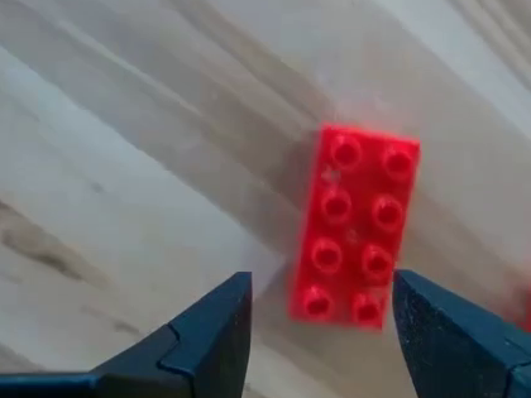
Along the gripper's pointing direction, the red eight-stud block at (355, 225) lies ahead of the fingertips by 25 millimetres.
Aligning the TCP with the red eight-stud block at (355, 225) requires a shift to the right.
